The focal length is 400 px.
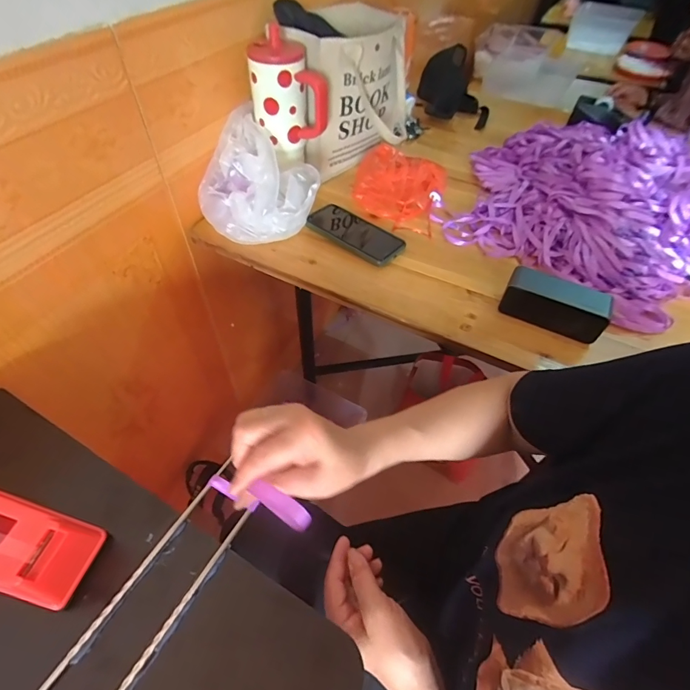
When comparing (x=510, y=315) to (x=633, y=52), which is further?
(x=633, y=52)

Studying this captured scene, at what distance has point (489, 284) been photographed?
1.995 ft

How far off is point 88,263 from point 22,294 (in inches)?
3.39

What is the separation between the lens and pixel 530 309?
54.1 cm

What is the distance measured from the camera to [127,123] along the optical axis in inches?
20.34

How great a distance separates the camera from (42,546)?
0.292m

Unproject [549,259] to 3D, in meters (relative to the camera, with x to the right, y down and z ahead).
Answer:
(0.327, -0.136, 0.638)

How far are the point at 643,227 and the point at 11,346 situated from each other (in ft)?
2.977

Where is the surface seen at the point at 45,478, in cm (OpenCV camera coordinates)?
(-34.5, 15.4, 45.9)

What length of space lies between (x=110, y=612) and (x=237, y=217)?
51.3cm

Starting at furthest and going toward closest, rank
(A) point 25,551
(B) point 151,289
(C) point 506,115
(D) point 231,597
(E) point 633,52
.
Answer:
1. (E) point 633,52
2. (C) point 506,115
3. (B) point 151,289
4. (D) point 231,597
5. (A) point 25,551

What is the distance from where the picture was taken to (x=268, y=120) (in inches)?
25.28

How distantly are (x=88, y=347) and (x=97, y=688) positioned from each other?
43.9 centimetres

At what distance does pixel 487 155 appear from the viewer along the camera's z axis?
2.693 feet

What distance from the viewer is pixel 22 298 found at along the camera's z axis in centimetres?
48.0

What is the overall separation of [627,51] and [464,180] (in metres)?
2.089

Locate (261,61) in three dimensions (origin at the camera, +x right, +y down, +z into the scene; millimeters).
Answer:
(-124, -422, 594)

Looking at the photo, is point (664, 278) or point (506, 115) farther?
point (506, 115)

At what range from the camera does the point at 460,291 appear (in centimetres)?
59.6

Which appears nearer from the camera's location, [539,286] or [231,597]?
[231,597]

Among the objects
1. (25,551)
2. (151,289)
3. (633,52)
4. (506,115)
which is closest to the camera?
(25,551)

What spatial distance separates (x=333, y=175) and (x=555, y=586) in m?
0.750

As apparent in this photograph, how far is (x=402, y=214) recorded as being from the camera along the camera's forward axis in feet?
2.321
